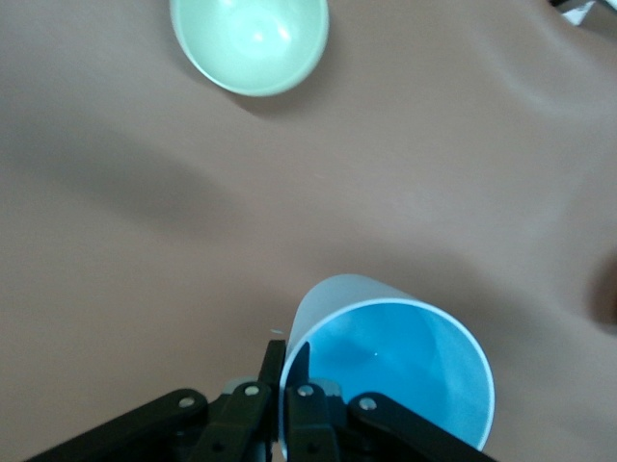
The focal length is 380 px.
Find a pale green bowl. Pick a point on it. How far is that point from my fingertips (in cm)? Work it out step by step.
Where the fingertips would meet: pixel (288, 376), depth: about 16.4 cm
Pale green bowl: pixel (250, 40), depth: about 37.3 cm
Ahead = object depth - fingertip depth = 37.3 - 16.4 = 20.9 cm
Right of the fingertips: about -5.1 cm
Down from the fingertips: about -25.8 cm
Total distance = sqrt(ahead^2 + right^2 + down^2) = sqrt(20.9^2 + (-5.1)^2 + (-25.8)^2) = 33.6 cm
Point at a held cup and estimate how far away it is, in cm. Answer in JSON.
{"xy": [387, 370], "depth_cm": 19.6}
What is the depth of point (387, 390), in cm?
18.7
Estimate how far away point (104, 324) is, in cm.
42.8
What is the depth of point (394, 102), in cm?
41.3
